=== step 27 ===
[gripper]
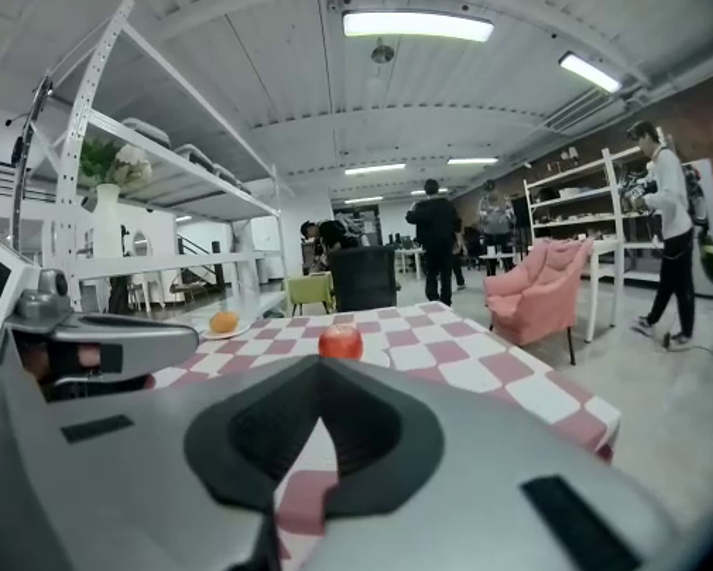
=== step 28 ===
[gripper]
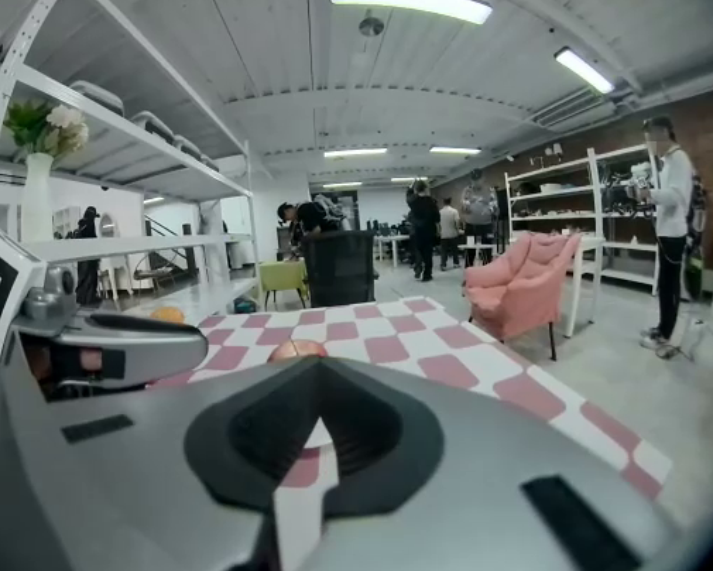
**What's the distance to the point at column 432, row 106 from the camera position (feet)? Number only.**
8.4

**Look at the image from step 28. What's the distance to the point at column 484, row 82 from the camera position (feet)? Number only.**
6.5

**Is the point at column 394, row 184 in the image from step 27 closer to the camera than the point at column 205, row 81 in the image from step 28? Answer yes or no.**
no

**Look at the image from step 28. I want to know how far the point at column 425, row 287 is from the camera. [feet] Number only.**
10.6

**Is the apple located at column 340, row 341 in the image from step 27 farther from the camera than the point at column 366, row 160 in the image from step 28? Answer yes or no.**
no

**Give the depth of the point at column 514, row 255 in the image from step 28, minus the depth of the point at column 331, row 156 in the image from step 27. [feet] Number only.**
-6.6

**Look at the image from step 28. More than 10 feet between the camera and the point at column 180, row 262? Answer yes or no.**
yes

